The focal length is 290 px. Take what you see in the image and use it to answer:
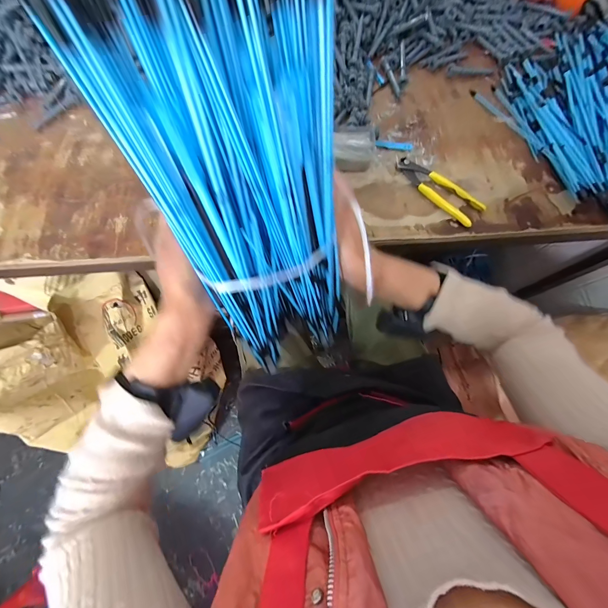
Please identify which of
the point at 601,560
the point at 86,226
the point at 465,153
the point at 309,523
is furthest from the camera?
the point at 465,153

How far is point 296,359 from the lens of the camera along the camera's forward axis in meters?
0.519

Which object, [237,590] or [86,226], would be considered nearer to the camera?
[237,590]

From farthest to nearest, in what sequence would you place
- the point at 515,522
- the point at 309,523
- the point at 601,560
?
1. the point at 309,523
2. the point at 515,522
3. the point at 601,560

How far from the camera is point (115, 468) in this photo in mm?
264

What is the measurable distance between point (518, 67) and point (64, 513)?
1.003 meters

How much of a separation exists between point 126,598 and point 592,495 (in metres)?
0.299

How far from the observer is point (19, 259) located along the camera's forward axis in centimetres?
46.0

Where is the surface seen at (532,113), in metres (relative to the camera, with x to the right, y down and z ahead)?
(0.432, -0.359, 0.538)

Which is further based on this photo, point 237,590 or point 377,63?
point 377,63

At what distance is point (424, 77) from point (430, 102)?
6.8 centimetres

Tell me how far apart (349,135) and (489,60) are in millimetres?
412

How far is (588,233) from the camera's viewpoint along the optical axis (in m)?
0.485

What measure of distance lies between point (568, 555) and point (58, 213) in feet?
2.318

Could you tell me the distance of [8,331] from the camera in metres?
0.585

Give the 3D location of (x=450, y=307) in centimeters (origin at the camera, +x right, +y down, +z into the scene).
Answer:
(16.9, 0.5, 32.9)

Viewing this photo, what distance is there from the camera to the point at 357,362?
0.575 m

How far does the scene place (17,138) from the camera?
0.531 metres

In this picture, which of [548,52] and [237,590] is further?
[548,52]

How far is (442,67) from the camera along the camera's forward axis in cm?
60.2

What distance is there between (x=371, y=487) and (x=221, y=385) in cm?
82.3

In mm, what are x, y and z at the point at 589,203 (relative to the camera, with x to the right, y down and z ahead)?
(473, -166, 473)

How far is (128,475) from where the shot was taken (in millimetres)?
273
